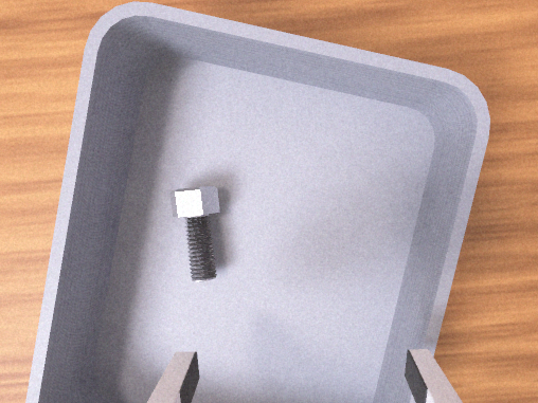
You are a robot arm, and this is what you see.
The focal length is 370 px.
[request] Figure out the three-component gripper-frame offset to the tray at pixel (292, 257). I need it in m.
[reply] left by 0.003, then up by 0.015, then forward by 0.058
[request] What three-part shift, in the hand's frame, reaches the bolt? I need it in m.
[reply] left by 0.045, then up by 0.031, then forward by 0.049
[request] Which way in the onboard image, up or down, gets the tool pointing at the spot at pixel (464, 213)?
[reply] up
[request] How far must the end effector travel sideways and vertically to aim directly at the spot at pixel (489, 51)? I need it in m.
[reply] right by 0.090, then up by 0.110
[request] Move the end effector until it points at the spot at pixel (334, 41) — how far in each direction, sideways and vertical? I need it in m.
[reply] right by 0.017, then up by 0.114
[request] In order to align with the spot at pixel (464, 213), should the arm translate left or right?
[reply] right
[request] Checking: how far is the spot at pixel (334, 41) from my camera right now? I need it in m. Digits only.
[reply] 0.173
